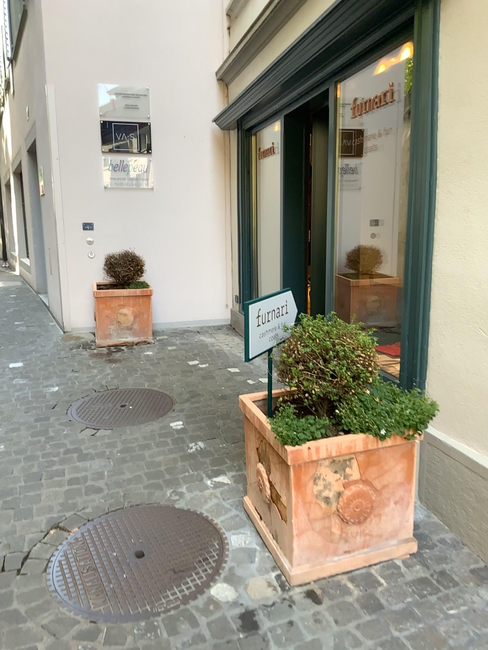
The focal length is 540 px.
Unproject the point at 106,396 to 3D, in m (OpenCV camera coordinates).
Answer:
(-1.00, 0.53, 3.91)

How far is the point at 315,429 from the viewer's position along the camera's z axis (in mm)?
1967

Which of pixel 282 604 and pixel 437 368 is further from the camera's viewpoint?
pixel 437 368

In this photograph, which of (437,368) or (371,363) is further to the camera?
(437,368)

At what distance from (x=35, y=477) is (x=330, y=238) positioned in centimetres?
229

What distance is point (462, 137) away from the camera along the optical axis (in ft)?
6.90

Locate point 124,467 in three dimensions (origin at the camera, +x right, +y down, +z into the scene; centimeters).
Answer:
(-65, 78, 291)

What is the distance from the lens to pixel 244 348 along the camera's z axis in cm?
207

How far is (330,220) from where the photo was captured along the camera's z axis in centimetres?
356

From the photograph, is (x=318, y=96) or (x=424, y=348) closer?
(x=424, y=348)

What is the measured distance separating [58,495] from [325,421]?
1452 mm

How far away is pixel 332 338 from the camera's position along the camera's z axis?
2080 millimetres

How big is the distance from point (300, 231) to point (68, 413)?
229 centimetres

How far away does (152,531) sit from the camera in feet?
7.82

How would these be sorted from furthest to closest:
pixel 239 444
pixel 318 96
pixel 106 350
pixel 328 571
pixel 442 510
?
pixel 106 350, pixel 318 96, pixel 239 444, pixel 442 510, pixel 328 571

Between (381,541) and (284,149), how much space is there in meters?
3.28

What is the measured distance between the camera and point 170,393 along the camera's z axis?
3957 mm

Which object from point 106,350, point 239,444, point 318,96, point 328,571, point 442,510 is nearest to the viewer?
point 328,571

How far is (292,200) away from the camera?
446 centimetres

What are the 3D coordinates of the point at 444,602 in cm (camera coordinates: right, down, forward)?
(71, 99, 193)

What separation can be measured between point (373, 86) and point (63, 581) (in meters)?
2.79

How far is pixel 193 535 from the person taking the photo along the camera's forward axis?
7.68ft

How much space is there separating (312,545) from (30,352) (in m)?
3.71
